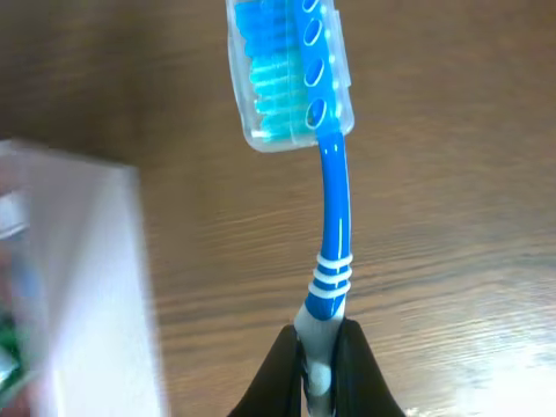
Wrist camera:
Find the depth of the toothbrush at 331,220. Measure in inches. The toothbrush at 331,220 lies at roughly 3.4 inches from the camera.
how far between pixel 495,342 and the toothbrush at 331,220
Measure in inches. The 3D distance between pixel 495,342 and the toothbrush at 331,220 comes to 7.4 inches.
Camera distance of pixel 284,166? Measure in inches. Pixel 284,166 appears at a camera distance of 8.9 inches.
